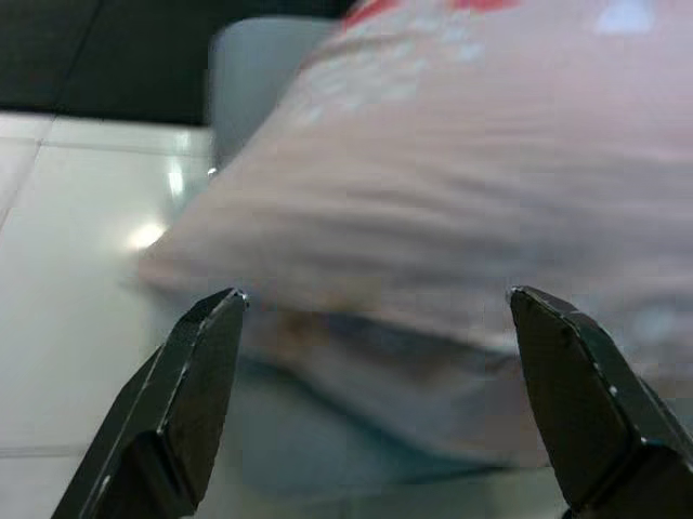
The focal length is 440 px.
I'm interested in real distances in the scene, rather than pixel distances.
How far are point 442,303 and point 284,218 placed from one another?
7.1 cm

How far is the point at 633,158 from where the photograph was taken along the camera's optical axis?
6.16 inches

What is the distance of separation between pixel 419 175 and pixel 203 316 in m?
0.108

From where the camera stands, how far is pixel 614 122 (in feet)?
0.535

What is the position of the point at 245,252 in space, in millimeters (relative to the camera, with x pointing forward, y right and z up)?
(186, -43, 3)

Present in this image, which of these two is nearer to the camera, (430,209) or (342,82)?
(430,209)

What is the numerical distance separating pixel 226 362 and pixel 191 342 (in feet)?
0.055

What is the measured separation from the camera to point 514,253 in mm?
157

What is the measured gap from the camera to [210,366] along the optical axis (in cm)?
8.6

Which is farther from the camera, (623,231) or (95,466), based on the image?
(623,231)

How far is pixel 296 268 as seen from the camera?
182 mm

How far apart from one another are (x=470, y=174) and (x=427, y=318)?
0.185ft

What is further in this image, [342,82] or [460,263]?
[342,82]

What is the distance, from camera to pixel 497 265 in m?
0.159

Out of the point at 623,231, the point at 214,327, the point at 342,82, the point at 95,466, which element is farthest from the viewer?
the point at 342,82

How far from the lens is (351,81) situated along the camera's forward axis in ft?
0.879

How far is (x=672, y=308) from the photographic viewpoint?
0.156 m

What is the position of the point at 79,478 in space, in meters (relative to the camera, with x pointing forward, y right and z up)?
(0.063, -0.038, -0.031)

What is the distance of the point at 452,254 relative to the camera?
16.2 cm

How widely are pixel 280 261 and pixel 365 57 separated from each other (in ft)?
0.562

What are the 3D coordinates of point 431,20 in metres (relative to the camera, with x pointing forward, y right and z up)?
(0.290, 0.054, 0.156)

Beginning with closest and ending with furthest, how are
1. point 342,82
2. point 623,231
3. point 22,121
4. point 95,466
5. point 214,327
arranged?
point 95,466 → point 214,327 → point 623,231 → point 342,82 → point 22,121

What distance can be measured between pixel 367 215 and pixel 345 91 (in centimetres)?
12.3
